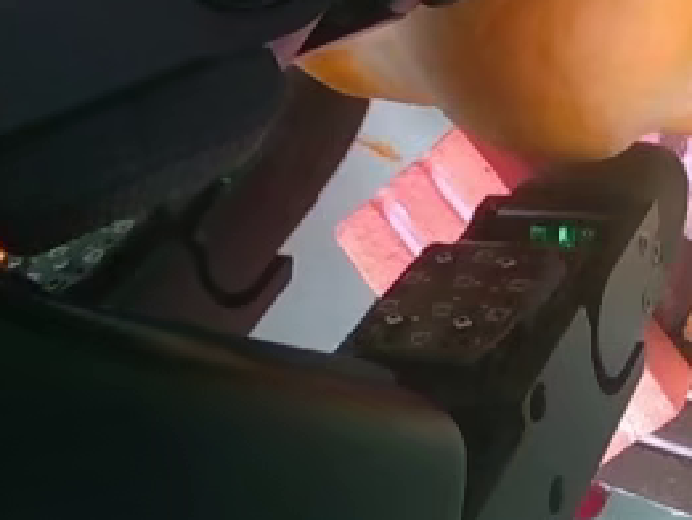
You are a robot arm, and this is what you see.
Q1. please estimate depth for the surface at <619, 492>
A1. 8.8 in

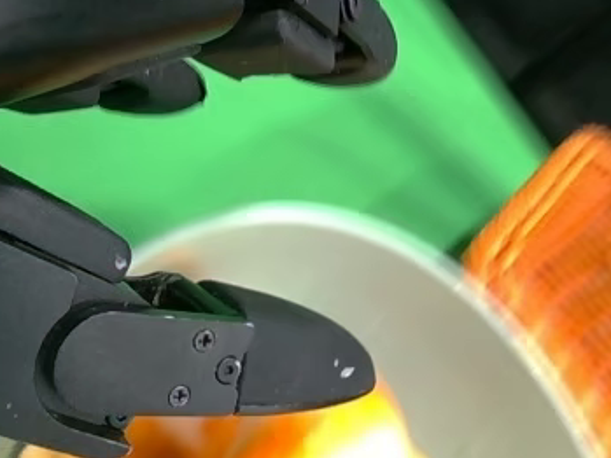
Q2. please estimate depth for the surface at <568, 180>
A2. 13.6 in

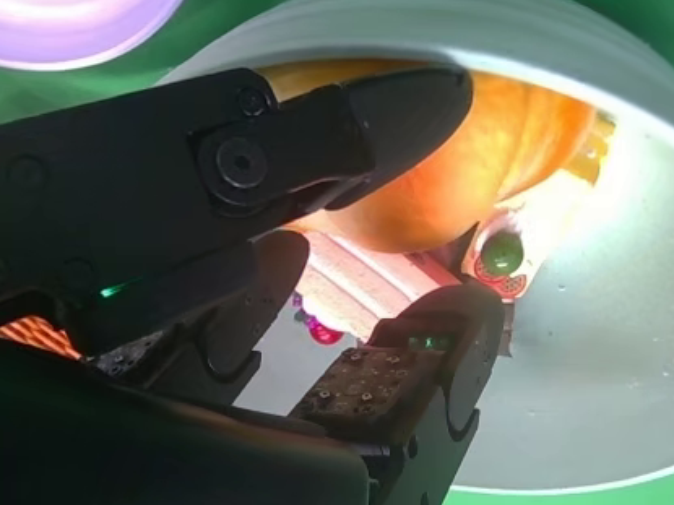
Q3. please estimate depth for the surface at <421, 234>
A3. 5.5 in

